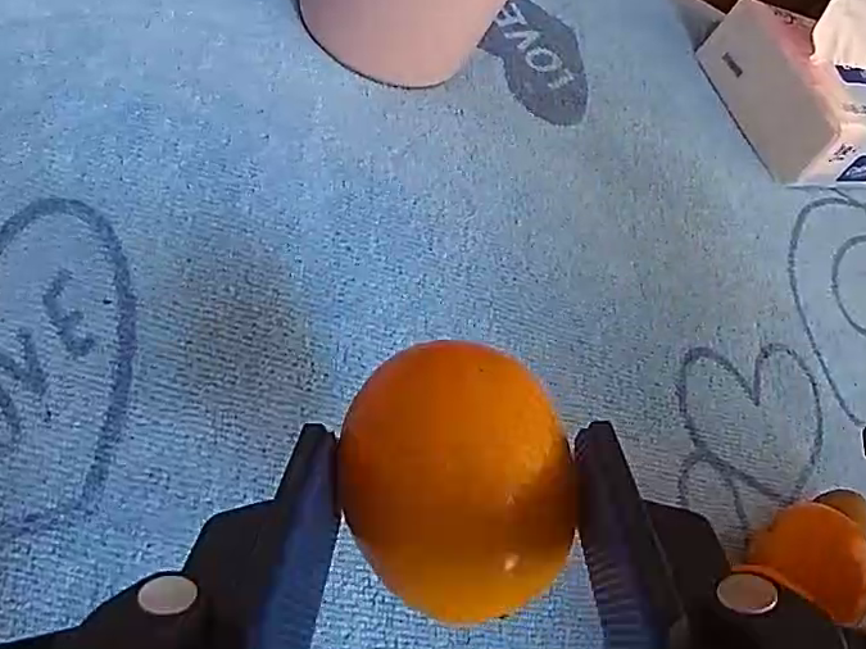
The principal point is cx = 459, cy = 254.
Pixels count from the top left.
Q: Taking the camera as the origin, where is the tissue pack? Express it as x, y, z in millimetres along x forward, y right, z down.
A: (337, 168, -59)
